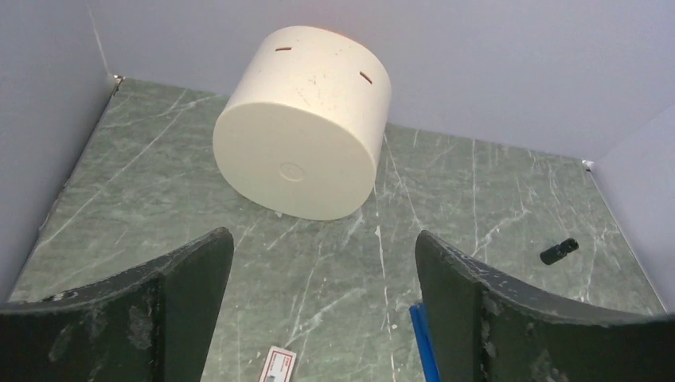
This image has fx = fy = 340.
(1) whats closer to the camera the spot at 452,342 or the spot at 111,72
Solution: The spot at 452,342.
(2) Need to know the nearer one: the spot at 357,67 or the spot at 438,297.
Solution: The spot at 438,297.
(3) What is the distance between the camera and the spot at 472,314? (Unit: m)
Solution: 0.087 metres.
